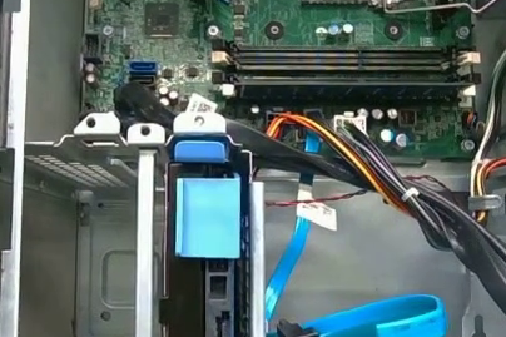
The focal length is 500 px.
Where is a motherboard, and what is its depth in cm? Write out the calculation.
Pixel: (237, 3)
Edges: (87, 25), (471, 25)
Size in pixels = 471 − 87 = 384 px
Physical size ≈ 24.1 cm
Distance from the camera = focal length × physical size / size in pixels = 500 × 24.1 / 384 = 31.4 cm
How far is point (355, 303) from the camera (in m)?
0.316
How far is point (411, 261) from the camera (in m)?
0.318
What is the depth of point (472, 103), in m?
0.306
